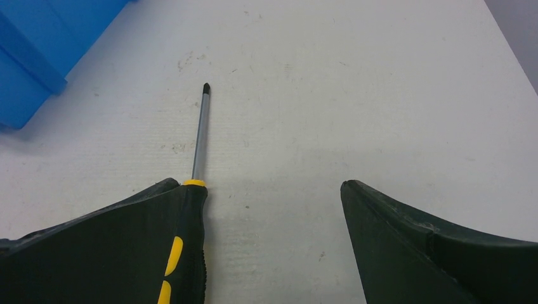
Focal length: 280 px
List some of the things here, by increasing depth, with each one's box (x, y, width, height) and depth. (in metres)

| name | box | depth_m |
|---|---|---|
| black and yellow screwdriver | [158, 83, 53, 221] | 0.160 |
| blue plastic bin | [0, 0, 129, 129] | 0.223 |

